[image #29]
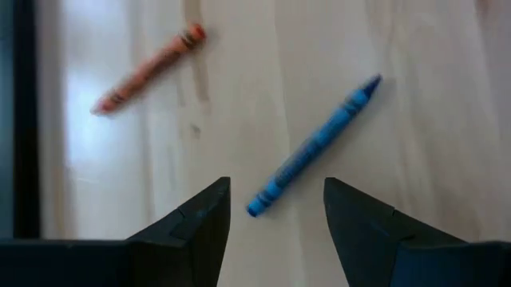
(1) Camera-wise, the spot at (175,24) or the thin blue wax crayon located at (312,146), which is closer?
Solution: The thin blue wax crayon located at (312,146)
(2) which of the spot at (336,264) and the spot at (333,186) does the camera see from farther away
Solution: The spot at (336,264)
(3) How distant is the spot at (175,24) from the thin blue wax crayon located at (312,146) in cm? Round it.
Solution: 12 cm
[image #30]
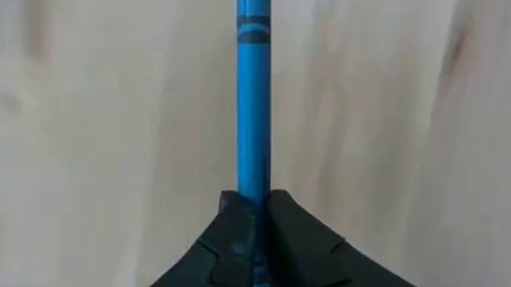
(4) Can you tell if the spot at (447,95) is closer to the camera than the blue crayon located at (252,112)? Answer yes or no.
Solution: No
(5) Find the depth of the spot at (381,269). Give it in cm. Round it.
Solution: 7 cm
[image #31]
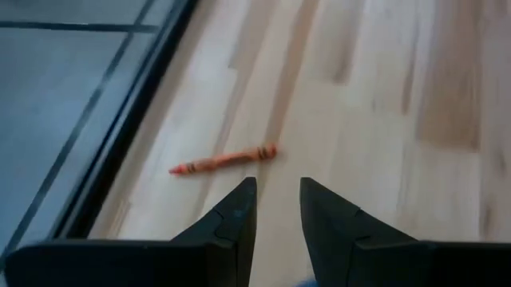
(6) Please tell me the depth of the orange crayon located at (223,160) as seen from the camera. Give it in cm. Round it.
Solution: 21 cm
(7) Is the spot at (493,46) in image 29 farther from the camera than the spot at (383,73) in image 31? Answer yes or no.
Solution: No
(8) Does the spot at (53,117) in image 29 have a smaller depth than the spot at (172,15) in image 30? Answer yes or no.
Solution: No
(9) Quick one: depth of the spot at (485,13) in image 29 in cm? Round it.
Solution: 11 cm
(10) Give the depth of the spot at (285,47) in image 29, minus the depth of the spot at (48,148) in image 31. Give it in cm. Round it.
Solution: -140 cm
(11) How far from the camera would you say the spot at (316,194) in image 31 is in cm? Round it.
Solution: 9 cm
